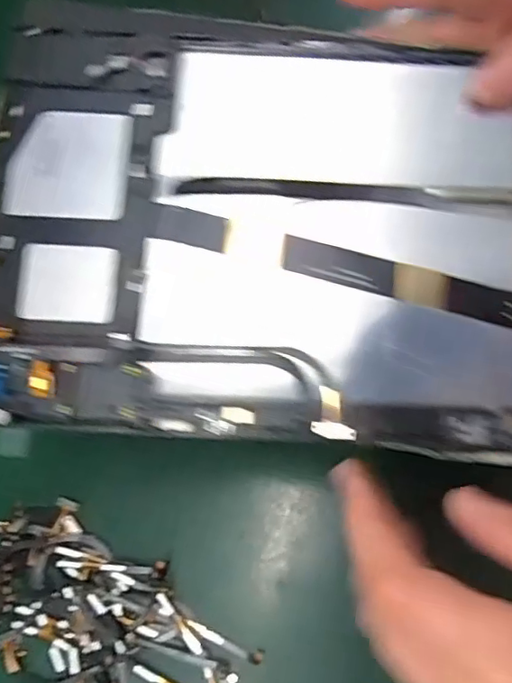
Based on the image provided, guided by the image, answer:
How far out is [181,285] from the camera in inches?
8.19

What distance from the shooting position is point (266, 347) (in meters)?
0.202

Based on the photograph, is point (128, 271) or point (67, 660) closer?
point (128, 271)

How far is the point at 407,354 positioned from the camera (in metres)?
0.197

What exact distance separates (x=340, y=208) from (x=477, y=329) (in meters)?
0.069

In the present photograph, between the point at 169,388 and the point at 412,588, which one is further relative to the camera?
the point at 169,388

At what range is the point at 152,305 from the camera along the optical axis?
208 millimetres

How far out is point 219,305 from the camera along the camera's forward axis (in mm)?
206

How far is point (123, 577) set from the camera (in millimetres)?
272

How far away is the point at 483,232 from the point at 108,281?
5.57 inches

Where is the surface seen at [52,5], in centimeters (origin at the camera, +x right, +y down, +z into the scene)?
(-7.8, -13.2, 22.3)

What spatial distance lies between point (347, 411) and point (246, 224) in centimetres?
7.9

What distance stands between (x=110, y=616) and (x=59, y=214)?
181mm

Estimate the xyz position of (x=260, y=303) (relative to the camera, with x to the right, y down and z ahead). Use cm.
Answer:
(0.3, -1.4, 20.4)

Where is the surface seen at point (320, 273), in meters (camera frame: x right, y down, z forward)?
(0.025, -0.026, 0.203)

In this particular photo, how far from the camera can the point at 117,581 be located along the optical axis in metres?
0.272

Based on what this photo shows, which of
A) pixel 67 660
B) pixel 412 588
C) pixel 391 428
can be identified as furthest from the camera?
pixel 67 660

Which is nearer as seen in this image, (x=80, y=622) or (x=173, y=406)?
(x=173, y=406)

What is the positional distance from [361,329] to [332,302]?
15 mm

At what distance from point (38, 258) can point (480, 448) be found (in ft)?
0.578

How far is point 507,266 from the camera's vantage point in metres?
0.198

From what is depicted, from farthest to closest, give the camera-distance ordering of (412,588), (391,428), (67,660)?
(67,660)
(391,428)
(412,588)

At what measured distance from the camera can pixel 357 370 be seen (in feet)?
0.649
